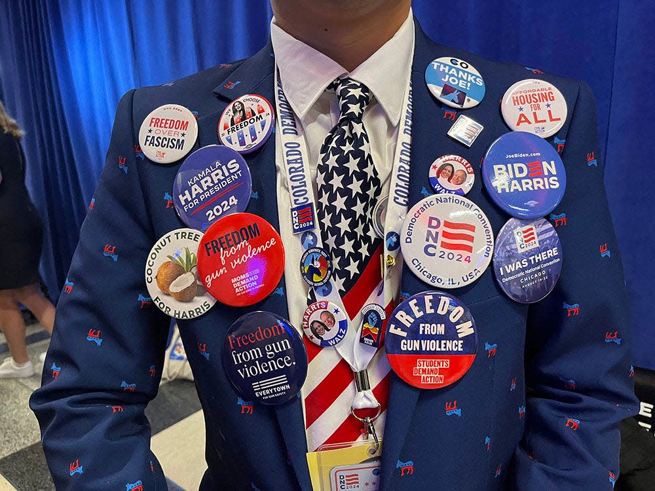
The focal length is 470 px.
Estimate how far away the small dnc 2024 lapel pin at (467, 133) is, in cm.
64.3
